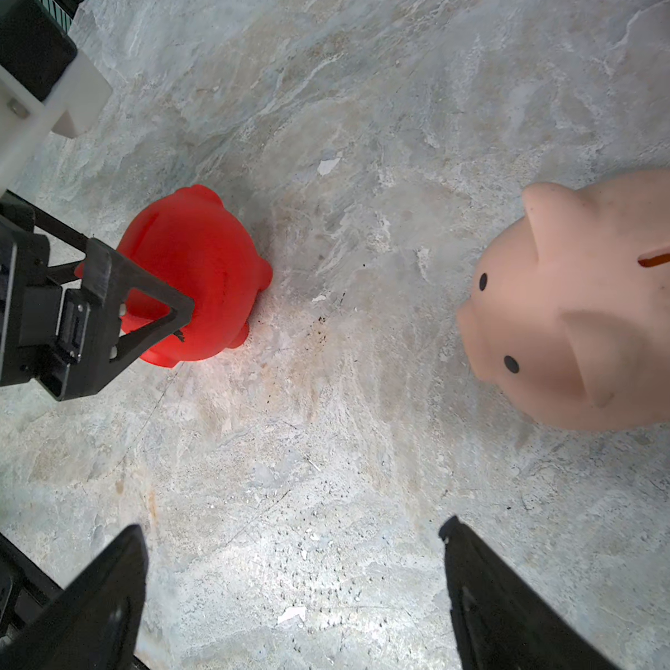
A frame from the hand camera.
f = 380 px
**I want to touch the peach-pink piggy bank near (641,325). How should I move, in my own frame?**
Right 12.3 cm / up 3.1 cm / forward 5.6 cm

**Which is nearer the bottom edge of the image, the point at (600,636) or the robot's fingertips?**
The point at (600,636)

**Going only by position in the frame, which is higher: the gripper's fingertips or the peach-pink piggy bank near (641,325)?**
The peach-pink piggy bank near (641,325)

